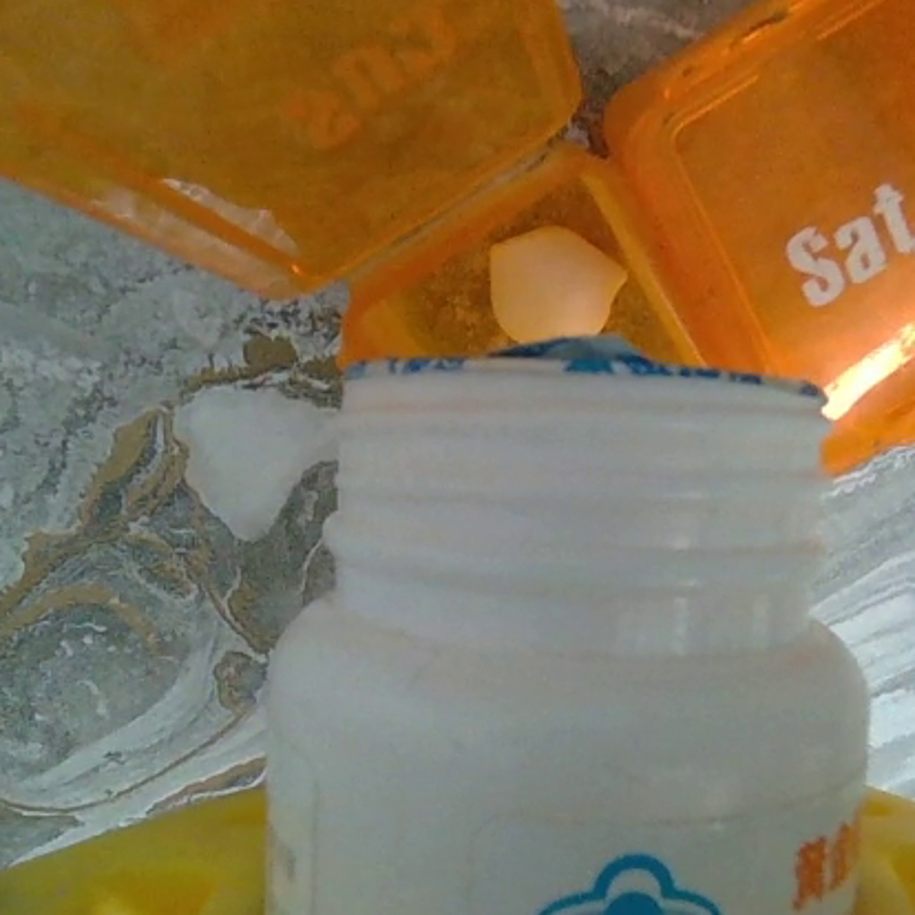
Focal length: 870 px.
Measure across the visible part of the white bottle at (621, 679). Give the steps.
Real size ≈ 4.2 cm
Endpoints: (270, 679), (863, 679)
Size in the image = 863 - 270 = 593 px
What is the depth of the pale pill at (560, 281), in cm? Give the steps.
Real size ≈ 1.2 cm
Endpoints: (489, 290), (625, 274)
Size in the image = √((625 - 489)² + (290 - 274)²) = 137 px
Distance = focal length × real size / size in the image = 870 × 1.2 / 137 = 7.6 cm
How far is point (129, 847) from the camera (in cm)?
7.1
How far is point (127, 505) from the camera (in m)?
0.103
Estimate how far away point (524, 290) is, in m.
0.077
